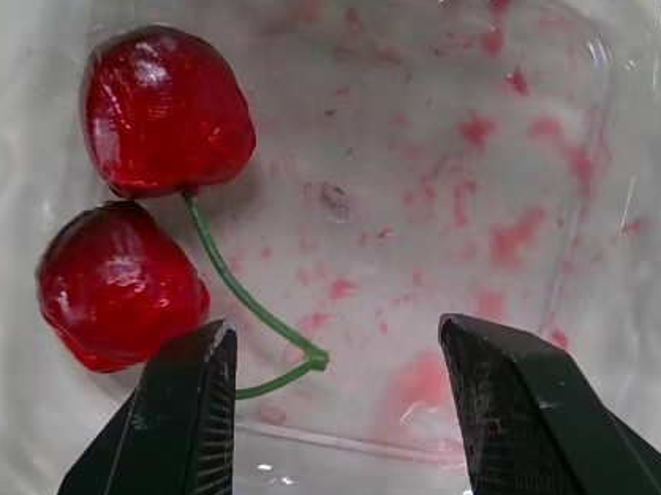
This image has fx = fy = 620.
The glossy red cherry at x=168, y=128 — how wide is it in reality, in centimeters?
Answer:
Approximately 2.7 cm.
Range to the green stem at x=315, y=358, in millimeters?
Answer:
129 mm, roughly.
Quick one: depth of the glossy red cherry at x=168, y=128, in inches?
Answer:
Close to 4.0 in.
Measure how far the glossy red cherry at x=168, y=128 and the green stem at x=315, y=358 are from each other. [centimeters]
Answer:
5.5 cm
